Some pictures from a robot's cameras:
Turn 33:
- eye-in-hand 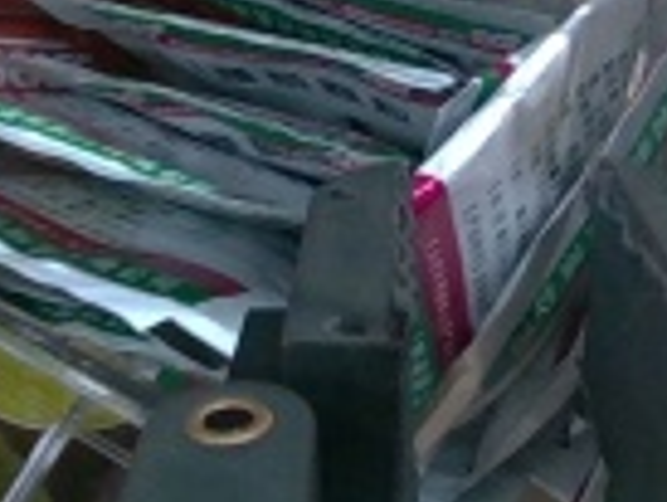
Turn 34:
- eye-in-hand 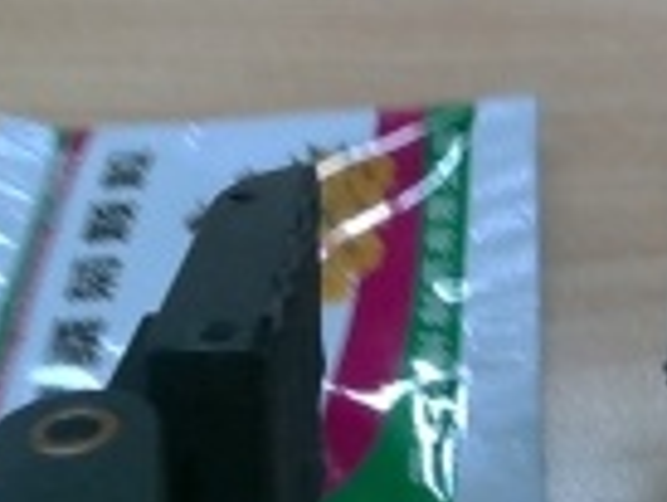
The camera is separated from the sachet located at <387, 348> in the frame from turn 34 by five inches.
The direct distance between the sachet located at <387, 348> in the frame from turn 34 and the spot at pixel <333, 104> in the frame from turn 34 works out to two inches.
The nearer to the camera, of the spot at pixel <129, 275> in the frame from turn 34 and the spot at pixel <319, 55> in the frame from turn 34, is the spot at pixel <129, 275> in the frame from turn 34.
